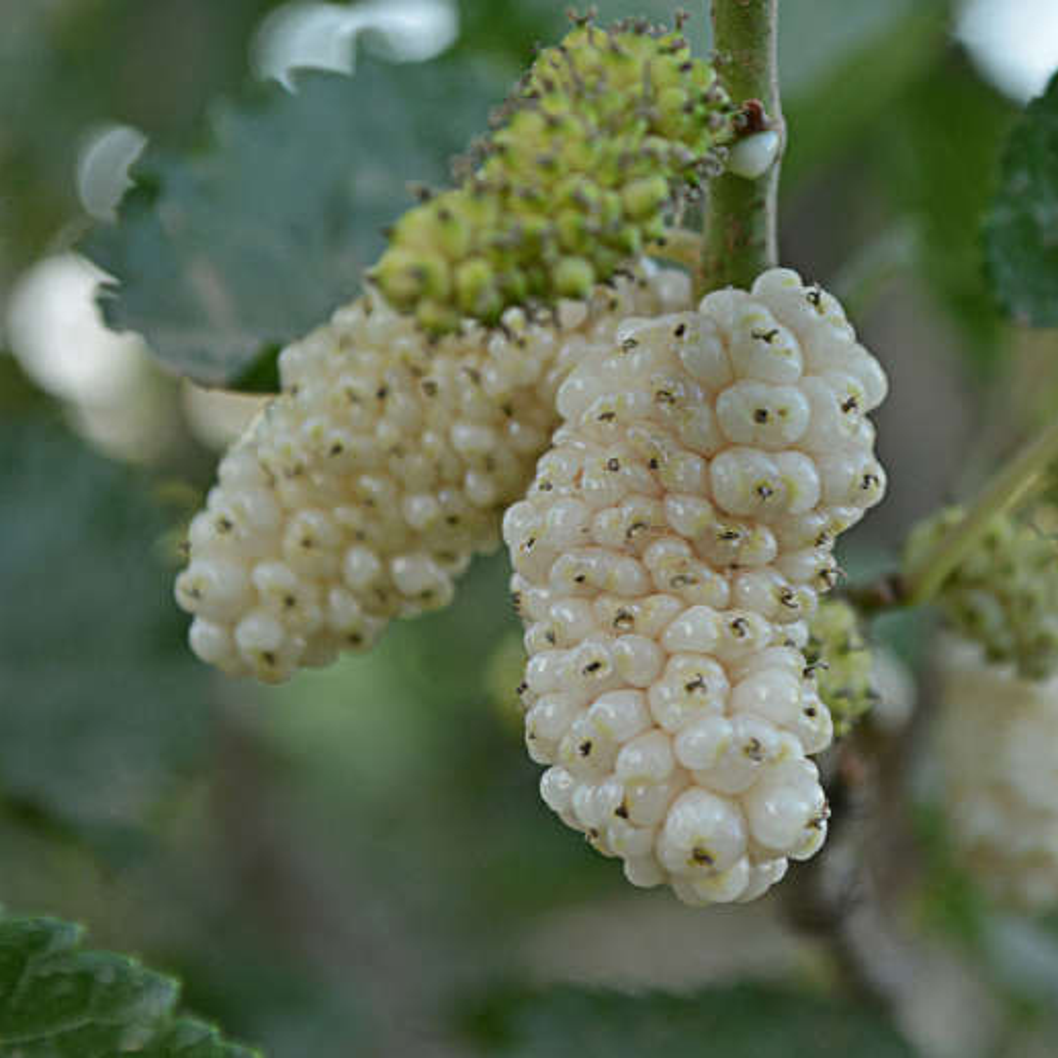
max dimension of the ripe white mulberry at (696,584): 24 mm
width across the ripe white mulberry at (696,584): 12 mm
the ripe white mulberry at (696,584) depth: 72 mm
